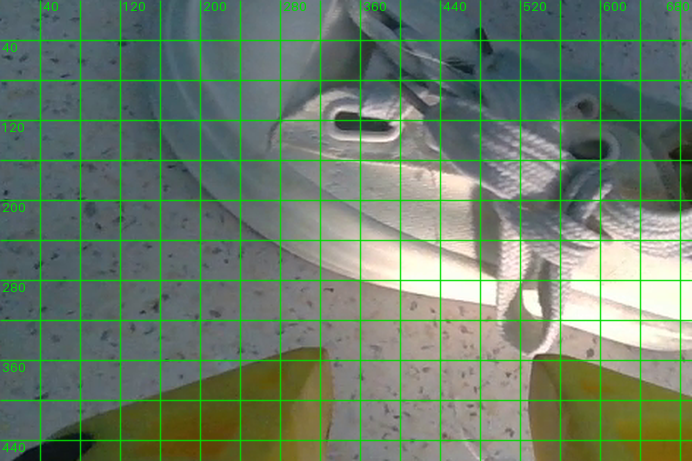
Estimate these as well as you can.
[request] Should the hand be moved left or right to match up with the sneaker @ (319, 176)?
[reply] left
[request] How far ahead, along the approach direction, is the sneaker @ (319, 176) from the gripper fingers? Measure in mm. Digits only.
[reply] 85
